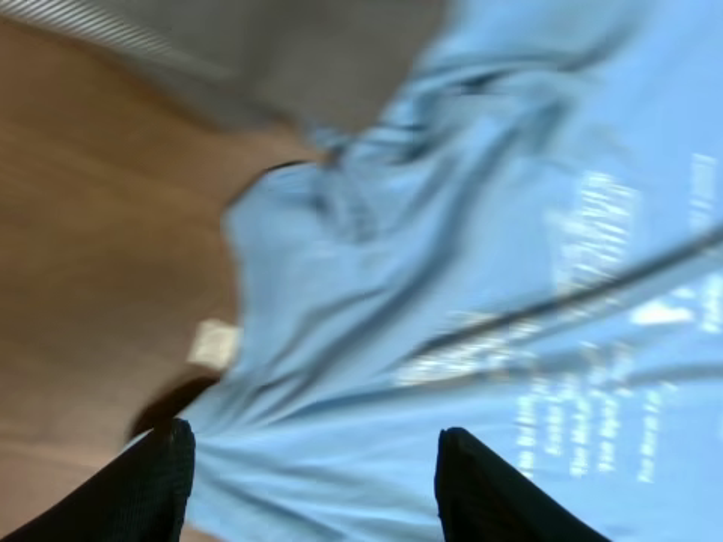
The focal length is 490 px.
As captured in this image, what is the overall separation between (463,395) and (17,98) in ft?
1.000

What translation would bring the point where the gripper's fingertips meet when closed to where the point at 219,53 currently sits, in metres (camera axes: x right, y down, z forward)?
(-0.047, -0.121, 0.096)

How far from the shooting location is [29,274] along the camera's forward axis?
0.249 meters

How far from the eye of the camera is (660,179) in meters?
0.320

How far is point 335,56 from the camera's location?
0.194 metres

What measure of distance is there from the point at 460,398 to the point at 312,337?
105mm

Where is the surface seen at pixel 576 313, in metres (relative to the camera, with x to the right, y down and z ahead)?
(0.137, 0.028, 0.326)

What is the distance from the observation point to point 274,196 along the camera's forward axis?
0.270m

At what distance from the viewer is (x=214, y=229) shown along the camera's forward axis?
0.872ft

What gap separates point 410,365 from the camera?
0.307m

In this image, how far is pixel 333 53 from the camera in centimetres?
19.4

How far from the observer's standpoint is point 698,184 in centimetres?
32.6

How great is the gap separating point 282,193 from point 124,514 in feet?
0.732

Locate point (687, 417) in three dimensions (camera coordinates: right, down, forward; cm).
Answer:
(22.8, 10.3, 36.3)

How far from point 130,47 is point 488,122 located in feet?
0.633

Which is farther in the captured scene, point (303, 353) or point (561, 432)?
point (561, 432)

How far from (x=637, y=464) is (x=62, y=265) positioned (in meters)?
0.400

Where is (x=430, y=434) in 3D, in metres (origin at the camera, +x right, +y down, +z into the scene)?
(0.044, 0.106, 0.321)

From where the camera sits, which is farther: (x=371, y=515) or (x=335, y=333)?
(x=371, y=515)

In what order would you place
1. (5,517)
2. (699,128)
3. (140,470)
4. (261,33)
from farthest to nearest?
(699,128) > (5,517) > (261,33) > (140,470)

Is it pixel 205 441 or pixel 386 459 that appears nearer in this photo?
pixel 205 441

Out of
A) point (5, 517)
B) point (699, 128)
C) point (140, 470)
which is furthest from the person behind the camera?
point (699, 128)

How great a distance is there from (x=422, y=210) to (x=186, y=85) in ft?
0.479

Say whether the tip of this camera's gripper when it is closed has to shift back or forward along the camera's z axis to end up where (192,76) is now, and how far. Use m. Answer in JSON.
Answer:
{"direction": "forward", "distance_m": 0.104}

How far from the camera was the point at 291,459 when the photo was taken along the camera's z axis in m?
0.303

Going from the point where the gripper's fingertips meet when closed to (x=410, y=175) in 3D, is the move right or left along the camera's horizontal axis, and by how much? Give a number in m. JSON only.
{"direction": "right", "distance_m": 0.037}

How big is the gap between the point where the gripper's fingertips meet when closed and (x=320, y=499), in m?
0.246
